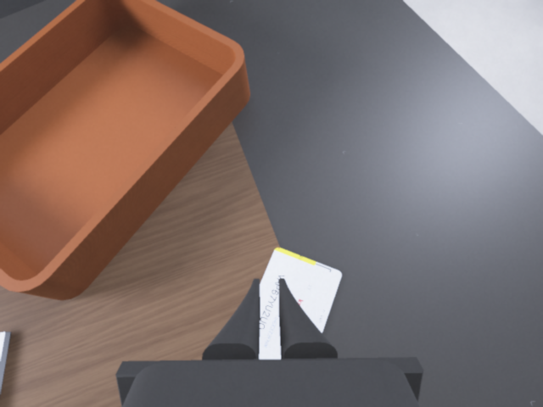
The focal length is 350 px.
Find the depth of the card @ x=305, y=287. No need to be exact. 26 centimetres
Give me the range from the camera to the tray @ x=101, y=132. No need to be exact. 32 centimetres
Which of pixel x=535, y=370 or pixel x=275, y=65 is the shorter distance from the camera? Pixel x=535, y=370
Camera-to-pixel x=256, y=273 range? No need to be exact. 27 centimetres
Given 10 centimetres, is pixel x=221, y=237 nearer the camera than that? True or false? False
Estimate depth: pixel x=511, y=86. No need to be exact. 134 centimetres
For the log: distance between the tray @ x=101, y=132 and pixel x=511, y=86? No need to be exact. 151 centimetres
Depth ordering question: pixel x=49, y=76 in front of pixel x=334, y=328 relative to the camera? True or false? False
